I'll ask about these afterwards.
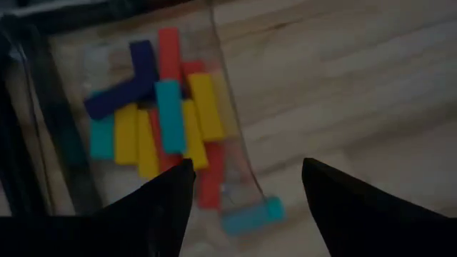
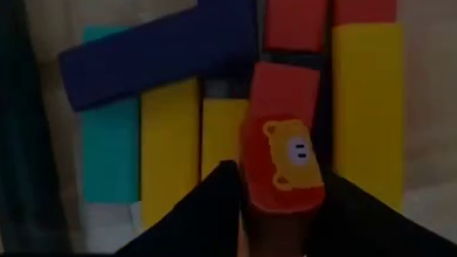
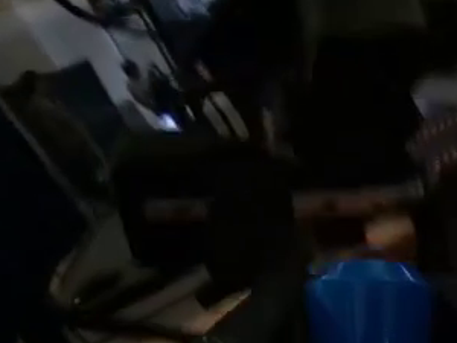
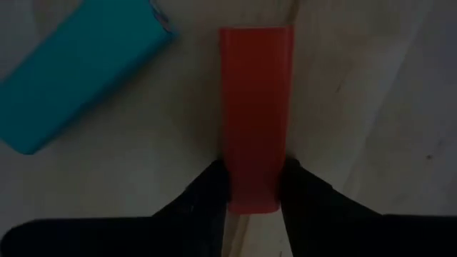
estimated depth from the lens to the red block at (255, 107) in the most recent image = 8.3cm
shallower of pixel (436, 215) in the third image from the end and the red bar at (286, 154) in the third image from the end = the red bar at (286, 154) in the third image from the end
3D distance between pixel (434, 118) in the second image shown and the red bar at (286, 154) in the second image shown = 11.2cm
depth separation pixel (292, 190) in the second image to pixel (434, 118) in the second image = 8.4cm
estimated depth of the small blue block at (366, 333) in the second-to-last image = 8.3cm
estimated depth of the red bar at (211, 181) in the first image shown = 26.9cm
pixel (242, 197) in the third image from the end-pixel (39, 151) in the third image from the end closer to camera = pixel (242, 197) in the third image from the end
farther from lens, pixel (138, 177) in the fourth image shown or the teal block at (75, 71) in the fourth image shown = pixel (138, 177) in the fourth image shown
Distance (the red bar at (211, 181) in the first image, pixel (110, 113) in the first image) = 13.4cm
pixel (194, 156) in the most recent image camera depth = 9.8cm
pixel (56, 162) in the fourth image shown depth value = 9.8cm
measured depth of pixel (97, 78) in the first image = 27.5cm
